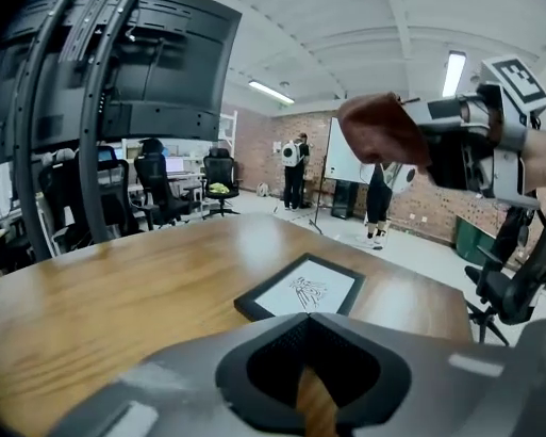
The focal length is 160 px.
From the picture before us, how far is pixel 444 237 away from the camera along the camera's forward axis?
79.56 inches

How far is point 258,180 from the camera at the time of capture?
16.292 feet

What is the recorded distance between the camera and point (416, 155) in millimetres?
113

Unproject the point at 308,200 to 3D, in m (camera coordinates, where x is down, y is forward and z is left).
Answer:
(-0.446, 3.918, -0.866)

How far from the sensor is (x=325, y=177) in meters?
2.175

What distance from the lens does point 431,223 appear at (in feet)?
7.156

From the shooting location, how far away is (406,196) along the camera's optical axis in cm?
247.5

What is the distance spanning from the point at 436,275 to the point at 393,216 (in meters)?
1.681

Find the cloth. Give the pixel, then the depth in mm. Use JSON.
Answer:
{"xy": [382, 131], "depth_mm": 119}

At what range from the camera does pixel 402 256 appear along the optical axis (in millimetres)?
1715

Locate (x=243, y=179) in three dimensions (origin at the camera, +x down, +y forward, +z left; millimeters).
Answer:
(-1300, 5376, 1008)

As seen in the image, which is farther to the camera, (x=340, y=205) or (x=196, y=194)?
(x=340, y=205)

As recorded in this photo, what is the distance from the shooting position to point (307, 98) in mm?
3394

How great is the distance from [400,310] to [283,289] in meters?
0.162

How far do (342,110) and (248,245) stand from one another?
27.0 centimetres

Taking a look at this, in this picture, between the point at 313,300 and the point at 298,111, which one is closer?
the point at 313,300

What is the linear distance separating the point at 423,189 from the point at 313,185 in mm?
2387
